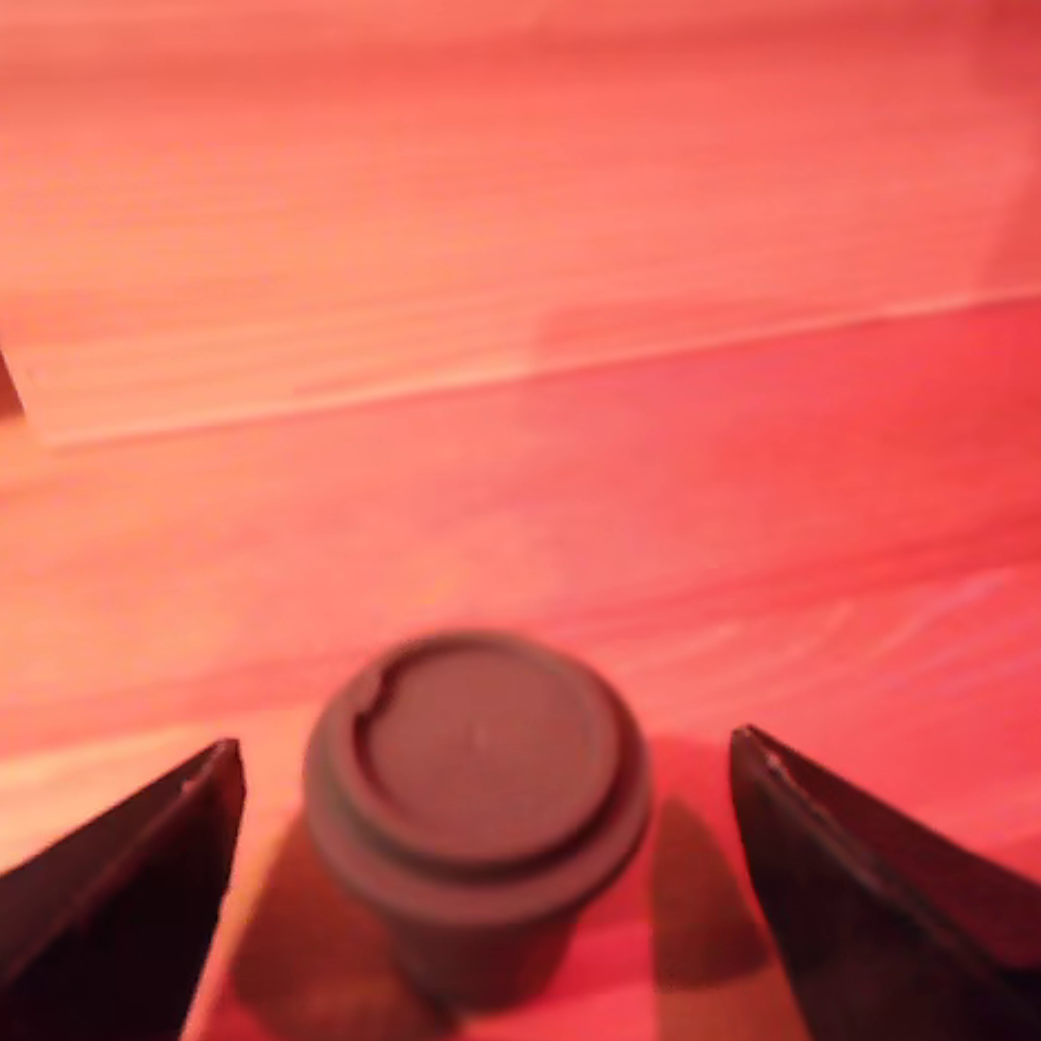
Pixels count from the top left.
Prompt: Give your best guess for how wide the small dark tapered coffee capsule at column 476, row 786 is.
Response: around 3.2 centimetres

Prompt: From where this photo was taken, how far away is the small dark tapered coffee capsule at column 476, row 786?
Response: around 9.5 centimetres

